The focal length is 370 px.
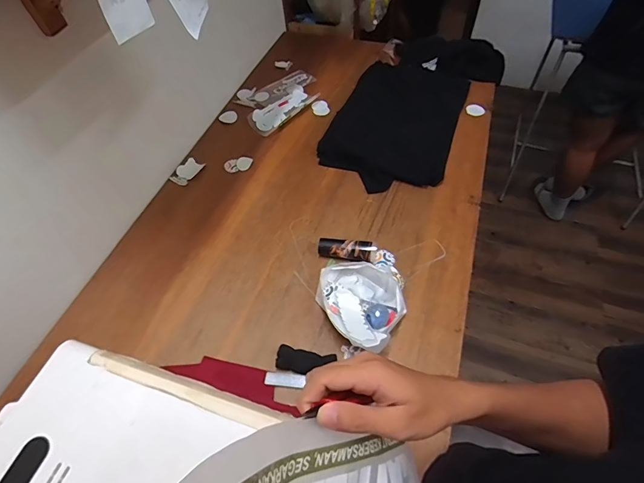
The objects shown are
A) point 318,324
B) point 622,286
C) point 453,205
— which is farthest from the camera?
point 622,286

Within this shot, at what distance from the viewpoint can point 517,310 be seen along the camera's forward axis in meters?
1.67

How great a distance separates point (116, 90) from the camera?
3.165ft

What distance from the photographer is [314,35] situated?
1.58m

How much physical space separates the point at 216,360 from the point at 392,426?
1.982ft

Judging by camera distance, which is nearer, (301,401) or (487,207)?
(301,401)

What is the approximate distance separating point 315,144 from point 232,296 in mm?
552

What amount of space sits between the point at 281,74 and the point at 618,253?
1.83m

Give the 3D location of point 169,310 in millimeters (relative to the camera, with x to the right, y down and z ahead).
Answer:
(-365, 165, 888)

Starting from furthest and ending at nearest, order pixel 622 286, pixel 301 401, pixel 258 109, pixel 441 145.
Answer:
1. pixel 622 286
2. pixel 258 109
3. pixel 441 145
4. pixel 301 401

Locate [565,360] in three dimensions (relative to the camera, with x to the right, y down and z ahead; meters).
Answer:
(1.007, 0.494, 1.535)

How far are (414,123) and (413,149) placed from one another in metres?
0.13

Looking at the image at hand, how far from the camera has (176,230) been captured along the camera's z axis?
1.02 m

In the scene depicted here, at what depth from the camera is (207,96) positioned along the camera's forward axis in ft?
4.06

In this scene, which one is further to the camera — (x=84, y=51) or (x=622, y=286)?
(x=622, y=286)

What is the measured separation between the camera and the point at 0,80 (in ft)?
2.42

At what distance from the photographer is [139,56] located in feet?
3.32

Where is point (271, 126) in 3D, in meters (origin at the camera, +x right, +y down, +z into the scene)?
(-0.170, -0.387, 1.249)

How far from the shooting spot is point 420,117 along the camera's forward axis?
1.22 meters

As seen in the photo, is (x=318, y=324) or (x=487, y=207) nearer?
(x=318, y=324)

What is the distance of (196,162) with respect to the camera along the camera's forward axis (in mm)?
1163

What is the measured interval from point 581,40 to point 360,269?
1.34m

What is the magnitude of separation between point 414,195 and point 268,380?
0.62 meters
